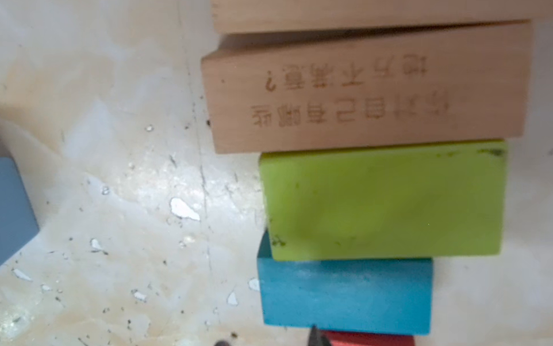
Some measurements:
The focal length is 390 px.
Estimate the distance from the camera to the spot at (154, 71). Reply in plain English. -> The distance between the lens and the spot at (154, 71) is 113 millimetres.
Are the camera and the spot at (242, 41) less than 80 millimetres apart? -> no
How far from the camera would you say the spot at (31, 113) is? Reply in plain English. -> The z-distance from the camera to the spot at (31, 113) is 125 millimetres.
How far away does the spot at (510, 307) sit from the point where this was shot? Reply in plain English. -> From the lens, the spot at (510, 307) is about 126 millimetres away.
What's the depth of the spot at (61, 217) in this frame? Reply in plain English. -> The distance from the camera to the spot at (61, 217) comes out to 141 millimetres.
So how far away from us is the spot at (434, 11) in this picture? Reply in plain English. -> The distance from the camera to the spot at (434, 11) comes out to 83 millimetres.
